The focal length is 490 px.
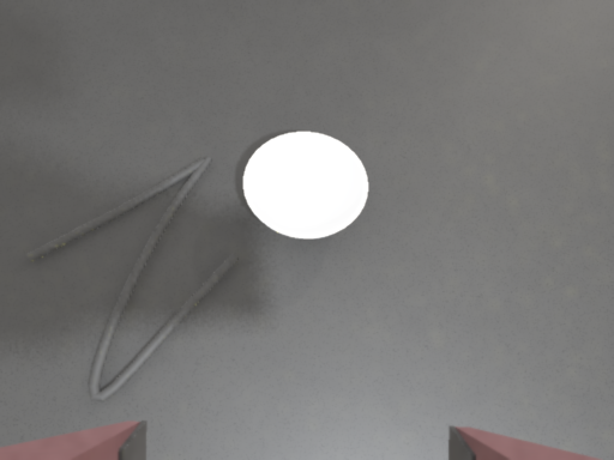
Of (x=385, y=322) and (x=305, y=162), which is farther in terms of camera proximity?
(x=305, y=162)

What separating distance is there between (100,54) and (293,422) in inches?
14.13

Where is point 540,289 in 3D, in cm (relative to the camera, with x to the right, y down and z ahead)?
(17.4, 4.4, 37.0)

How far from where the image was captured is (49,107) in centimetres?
41.8

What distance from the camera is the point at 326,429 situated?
1.038 feet

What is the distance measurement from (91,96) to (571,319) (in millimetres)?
424

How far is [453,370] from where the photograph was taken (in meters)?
0.34

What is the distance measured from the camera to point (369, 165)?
1.348 ft

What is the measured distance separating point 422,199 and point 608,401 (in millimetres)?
191

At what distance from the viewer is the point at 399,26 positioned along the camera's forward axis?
0.49 m

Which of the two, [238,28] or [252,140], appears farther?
[238,28]

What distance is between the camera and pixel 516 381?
1.108 feet

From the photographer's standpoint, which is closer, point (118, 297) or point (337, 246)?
point (118, 297)

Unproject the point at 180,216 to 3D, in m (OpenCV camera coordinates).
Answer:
(-0.097, -0.011, 0.379)

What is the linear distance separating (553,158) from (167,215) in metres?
0.33

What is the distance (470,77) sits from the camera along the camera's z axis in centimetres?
46.3

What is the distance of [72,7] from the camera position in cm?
47.3

